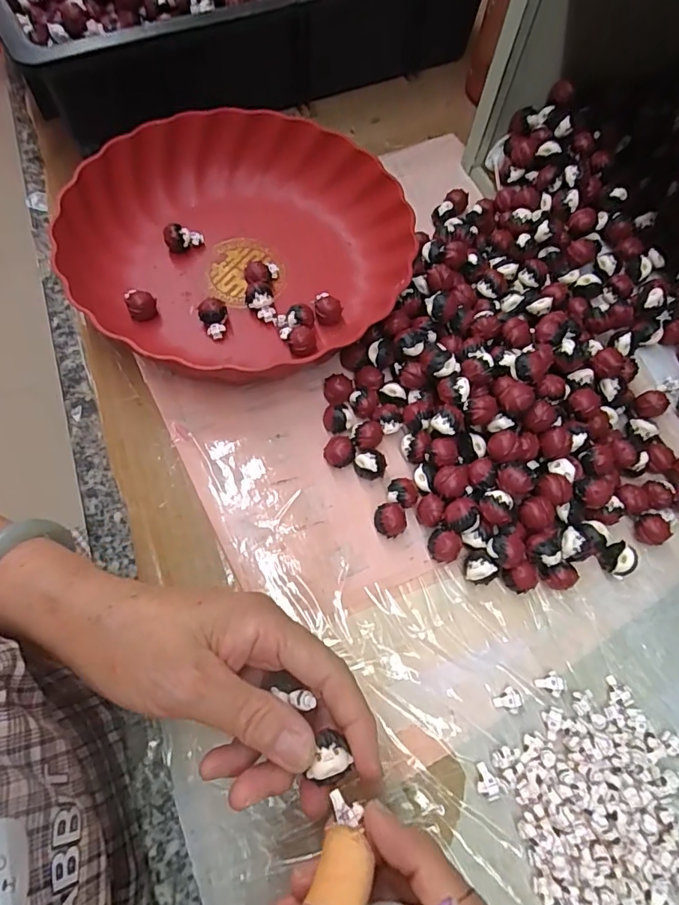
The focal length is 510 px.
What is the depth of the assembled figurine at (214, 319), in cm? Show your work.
Edge pixels: (213, 297), (213, 341)
Physical size ≈ 3.2 cm
Apparent size = 341 - 297 = 44 px
Depth = focal length · physical size / apparent size = 510 · 3.2 / 44 = 37.1 cm
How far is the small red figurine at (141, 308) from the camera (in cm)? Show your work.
Edge pixels: (124, 303), (157, 303)
Physical size ≈ 2.2 cm
Apparent size = 157 - 124 = 33 px
Depth = focal length · physical size / apparent size = 510 · 2.2 / 33 = 34.0 cm
